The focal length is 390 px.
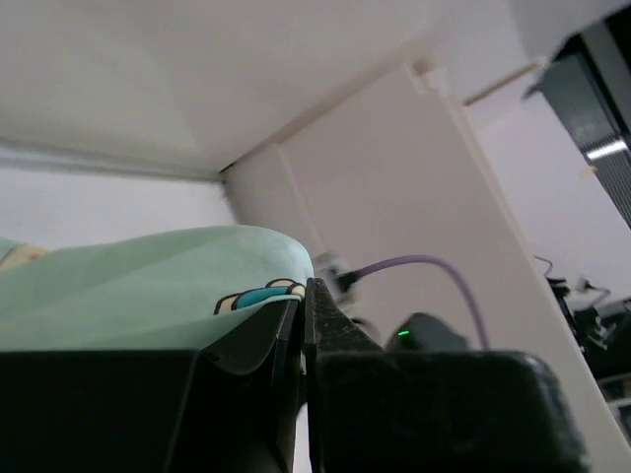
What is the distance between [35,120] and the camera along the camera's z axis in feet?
1.562

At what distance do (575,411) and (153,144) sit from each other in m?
0.922

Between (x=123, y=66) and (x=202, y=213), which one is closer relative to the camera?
(x=123, y=66)

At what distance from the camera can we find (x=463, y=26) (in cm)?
77.4

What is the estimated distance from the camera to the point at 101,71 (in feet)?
1.466

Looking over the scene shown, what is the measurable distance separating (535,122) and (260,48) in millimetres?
1755

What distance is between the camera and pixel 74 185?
1.762 feet

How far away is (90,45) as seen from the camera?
405mm

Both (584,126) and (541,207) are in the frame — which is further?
(584,126)

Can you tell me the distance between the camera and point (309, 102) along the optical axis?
79.4 cm

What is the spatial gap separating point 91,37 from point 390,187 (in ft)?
1.899

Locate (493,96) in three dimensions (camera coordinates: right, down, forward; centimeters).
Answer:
(65.7, -54.8, 143.5)

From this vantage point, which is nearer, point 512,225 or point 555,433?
point 555,433

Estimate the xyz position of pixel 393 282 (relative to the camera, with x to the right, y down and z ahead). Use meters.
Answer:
(0.163, 0.086, 0.831)

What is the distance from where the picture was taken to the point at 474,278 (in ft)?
2.530

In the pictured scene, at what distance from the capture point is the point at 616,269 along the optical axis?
1.776 m

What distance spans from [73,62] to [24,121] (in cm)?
11.7

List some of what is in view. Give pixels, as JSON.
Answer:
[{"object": "cloth", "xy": [148, 286]}]
